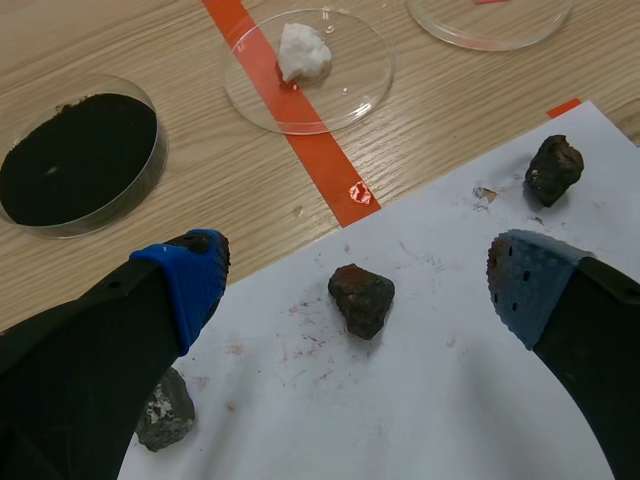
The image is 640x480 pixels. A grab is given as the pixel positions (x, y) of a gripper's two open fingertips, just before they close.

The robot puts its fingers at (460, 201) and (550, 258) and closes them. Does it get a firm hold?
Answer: No

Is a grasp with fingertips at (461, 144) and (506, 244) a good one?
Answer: No

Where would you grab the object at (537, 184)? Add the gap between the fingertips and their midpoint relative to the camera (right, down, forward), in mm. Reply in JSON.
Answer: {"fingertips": [[503, 152], [590, 205]], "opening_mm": 42, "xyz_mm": [97, -30, 170]}

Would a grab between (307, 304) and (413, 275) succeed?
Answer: Yes

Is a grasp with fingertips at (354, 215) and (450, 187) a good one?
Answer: No

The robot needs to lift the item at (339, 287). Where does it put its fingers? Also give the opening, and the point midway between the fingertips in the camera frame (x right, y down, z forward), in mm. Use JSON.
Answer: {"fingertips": [[329, 383], [384, 233]], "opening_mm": 64, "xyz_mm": [14, 22, 155]}

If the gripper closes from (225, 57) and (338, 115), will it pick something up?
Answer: No

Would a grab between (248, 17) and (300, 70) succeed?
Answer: No

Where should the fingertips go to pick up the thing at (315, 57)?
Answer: [[257, 68], [349, 55]]

